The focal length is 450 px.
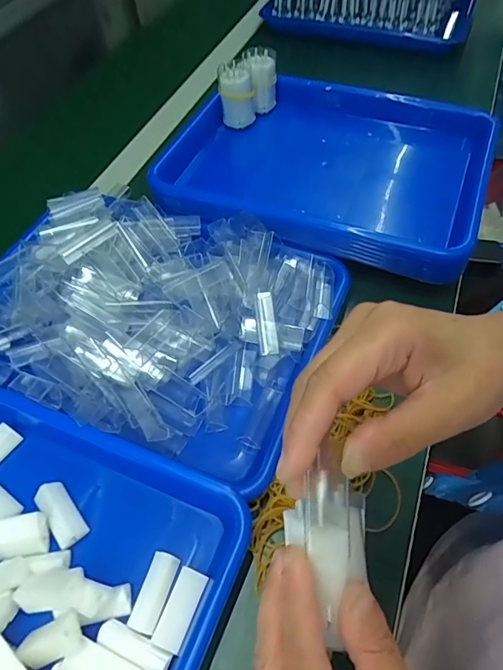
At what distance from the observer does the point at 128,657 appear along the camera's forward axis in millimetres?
269

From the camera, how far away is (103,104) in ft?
6.359

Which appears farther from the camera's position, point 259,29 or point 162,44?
point 162,44

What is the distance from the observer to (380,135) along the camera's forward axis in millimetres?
565

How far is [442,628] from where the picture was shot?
0.332m

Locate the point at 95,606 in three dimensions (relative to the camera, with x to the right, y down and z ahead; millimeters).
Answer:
(-92, 161, 270)

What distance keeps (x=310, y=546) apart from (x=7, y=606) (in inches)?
8.07

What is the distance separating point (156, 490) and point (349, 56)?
0.781 metres

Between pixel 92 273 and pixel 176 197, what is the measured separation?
12.8 centimetres

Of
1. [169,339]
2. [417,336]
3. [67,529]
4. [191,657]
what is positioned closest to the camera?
[417,336]

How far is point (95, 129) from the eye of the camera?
203.9 centimetres

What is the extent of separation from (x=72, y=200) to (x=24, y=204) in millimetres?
2193

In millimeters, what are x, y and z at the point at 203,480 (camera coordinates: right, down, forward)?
(-34, 102, 319)

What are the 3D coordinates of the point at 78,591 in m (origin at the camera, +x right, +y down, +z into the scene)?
(-0.103, 0.152, 0.269)

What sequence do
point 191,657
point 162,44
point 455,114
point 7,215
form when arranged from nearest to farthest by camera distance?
point 191,657 → point 455,114 → point 162,44 → point 7,215

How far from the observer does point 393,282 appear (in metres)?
0.438

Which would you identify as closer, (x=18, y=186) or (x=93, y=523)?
(x=93, y=523)

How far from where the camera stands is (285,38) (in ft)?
2.550

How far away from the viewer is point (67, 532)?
0.317 m

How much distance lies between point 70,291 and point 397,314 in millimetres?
303

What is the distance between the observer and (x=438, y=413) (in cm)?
19.6

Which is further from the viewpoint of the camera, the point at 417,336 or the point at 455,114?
the point at 455,114

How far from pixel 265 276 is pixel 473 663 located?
0.307 m
